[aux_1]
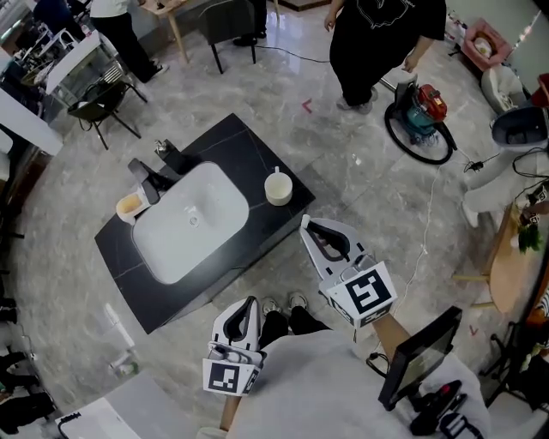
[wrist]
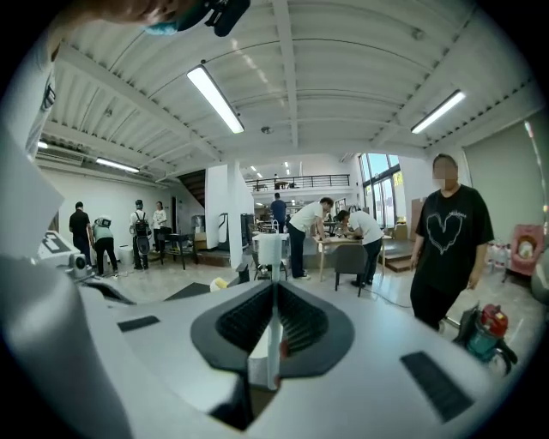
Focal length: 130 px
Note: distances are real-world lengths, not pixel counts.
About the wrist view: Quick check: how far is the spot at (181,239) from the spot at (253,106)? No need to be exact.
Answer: 3.1 meters
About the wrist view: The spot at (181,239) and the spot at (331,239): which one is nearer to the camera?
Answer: The spot at (331,239)
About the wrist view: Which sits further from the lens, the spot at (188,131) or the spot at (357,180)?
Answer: The spot at (357,180)
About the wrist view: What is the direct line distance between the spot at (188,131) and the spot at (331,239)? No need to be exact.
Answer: 3.1 meters
